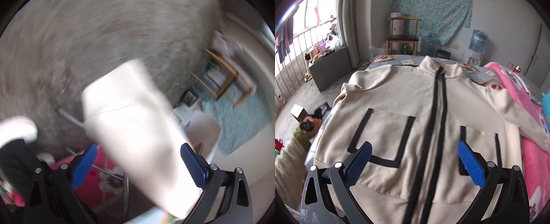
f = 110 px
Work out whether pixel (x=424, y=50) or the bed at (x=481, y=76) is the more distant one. pixel (x=424, y=50)
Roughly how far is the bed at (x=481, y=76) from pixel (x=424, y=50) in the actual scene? 138.2 centimeters
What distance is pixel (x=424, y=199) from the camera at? 12.8 centimeters
